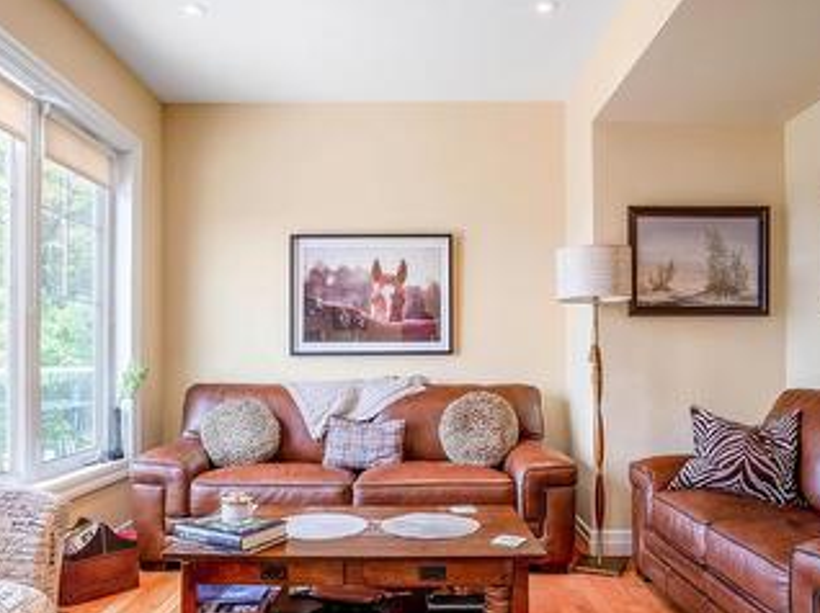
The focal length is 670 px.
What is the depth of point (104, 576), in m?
3.053
